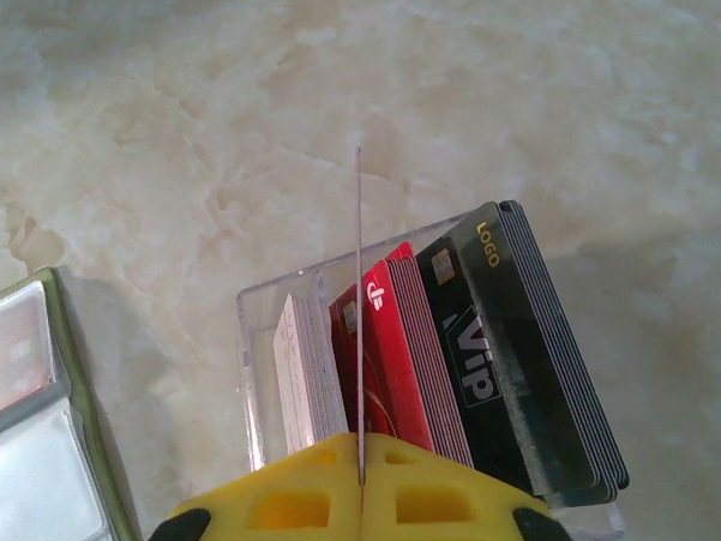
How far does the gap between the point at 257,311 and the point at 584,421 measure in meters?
0.15

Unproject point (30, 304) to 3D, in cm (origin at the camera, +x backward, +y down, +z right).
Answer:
(-23.4, 1.7, -16.7)

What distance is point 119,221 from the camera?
10.16 inches

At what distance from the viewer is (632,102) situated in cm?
24.1

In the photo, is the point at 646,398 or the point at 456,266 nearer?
the point at 456,266

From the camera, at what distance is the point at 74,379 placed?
0.22 meters

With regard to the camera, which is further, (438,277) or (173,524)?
(438,277)

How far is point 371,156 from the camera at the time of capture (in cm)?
25.1

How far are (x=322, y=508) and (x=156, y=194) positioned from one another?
0.23m

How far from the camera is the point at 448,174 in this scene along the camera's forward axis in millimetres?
240

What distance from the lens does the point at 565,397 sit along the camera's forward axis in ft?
0.41

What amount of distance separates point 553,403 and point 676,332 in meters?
0.10

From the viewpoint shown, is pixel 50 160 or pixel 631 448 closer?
pixel 631 448

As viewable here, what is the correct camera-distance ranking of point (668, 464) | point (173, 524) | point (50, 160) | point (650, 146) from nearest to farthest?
point (173, 524) → point (668, 464) → point (650, 146) → point (50, 160)

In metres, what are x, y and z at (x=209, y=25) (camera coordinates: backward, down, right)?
(-0.311, -0.161, -0.100)

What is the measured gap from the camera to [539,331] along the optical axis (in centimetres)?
13.2

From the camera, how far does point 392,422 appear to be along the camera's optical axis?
0.15 metres

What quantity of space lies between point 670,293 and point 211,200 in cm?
22.4

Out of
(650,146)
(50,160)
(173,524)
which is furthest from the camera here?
(50,160)

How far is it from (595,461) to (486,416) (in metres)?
0.03

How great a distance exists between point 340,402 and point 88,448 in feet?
0.43

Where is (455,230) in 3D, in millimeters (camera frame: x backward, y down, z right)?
(-160, -13, 32)

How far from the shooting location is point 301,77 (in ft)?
0.92
